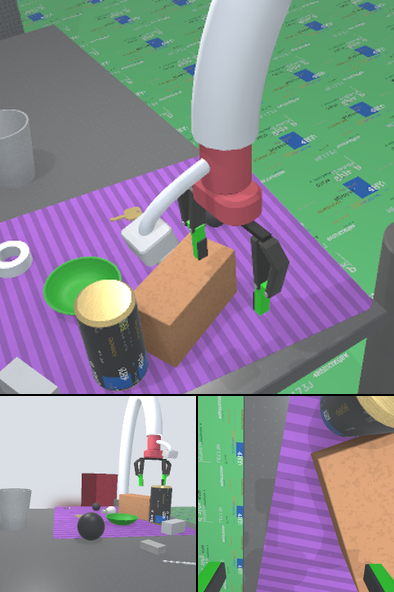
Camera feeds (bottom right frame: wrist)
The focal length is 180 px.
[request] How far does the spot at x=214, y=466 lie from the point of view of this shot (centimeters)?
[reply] It's about 100.7 centimeters away.
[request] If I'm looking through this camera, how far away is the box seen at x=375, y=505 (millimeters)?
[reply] 146 millimeters from the camera.
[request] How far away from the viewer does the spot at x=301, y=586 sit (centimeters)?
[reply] The spot at x=301, y=586 sits about 26.2 centimeters away.
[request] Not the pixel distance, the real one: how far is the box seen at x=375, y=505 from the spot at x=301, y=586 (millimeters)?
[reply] Close to 181 millimeters.
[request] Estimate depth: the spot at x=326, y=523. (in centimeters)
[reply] Around 23.5 centimeters.
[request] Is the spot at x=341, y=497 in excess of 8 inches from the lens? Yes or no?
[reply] No.
